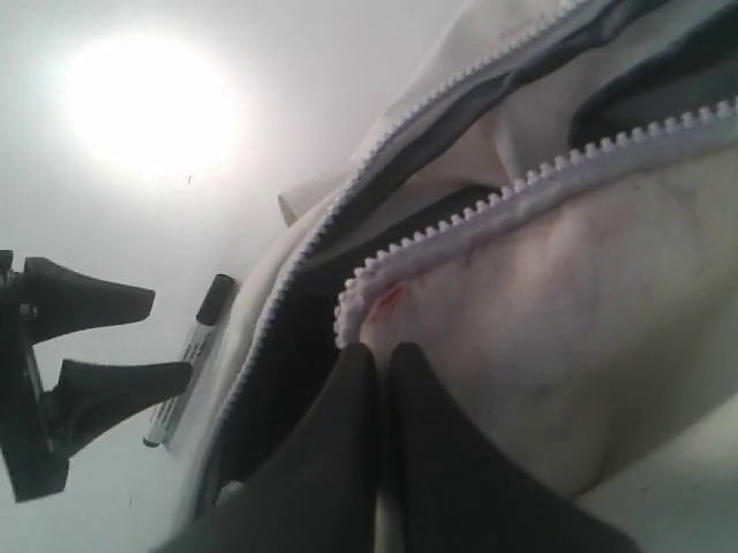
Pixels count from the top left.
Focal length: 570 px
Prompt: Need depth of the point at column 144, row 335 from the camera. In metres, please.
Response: 0.428 m

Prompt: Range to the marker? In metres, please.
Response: 0.391 m

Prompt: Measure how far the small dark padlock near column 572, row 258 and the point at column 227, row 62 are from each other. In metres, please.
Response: There isn't a small dark padlock in this view.

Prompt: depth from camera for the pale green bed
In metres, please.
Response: I can't answer that: there isn't a pale green bed in the photo.

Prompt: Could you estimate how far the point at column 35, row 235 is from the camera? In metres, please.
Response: 0.570 m

